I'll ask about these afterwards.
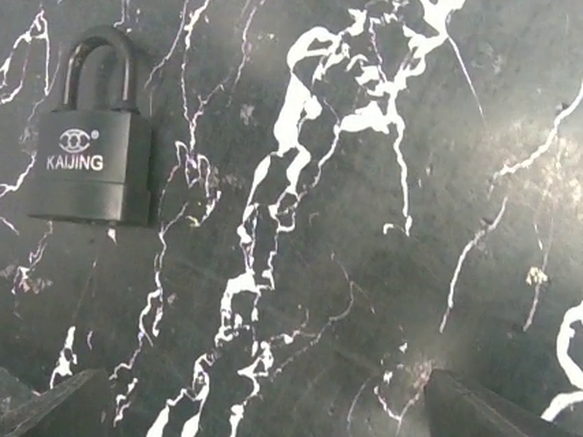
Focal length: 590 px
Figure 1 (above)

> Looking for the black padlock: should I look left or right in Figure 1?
left
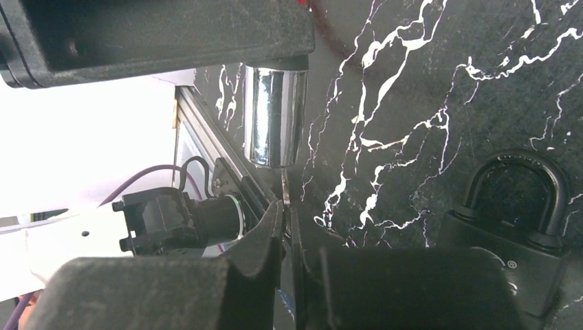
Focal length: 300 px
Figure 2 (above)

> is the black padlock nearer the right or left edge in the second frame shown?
right
